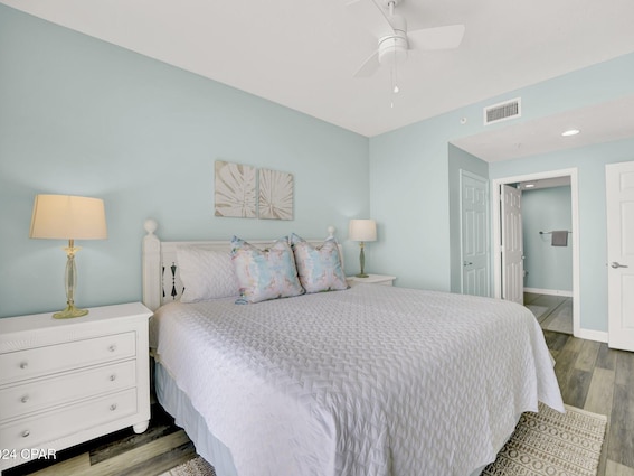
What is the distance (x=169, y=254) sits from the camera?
96.9 inches

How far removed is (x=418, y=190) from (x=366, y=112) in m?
1.11

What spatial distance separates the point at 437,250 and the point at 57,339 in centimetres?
331

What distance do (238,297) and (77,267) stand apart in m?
1.06

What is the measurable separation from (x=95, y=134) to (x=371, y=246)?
3139 millimetres

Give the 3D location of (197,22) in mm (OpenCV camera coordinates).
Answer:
(-782, -1419, 2066)

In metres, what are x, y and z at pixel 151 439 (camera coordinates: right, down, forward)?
(-0.99, 1.22, 1.91)

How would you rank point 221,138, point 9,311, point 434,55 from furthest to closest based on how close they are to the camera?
point 221,138 → point 434,55 → point 9,311

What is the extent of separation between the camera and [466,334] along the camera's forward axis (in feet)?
4.60

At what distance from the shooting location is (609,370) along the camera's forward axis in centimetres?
258

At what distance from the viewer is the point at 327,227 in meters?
3.66

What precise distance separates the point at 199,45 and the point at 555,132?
341 cm

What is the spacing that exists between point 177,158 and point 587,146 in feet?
14.5

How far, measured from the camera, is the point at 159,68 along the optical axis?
2.49 metres

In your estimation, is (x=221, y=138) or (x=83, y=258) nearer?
(x=83, y=258)

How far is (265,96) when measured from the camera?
121 inches

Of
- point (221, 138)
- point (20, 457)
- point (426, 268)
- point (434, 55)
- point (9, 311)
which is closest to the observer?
point (20, 457)

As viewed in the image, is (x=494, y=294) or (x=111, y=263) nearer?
(x=111, y=263)

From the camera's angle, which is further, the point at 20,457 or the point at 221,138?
the point at 221,138

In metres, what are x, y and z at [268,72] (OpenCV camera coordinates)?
(-0.40, -1.41, 2.62)

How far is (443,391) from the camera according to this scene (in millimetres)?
1150

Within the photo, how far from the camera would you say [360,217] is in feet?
13.3

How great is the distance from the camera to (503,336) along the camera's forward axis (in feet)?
5.16
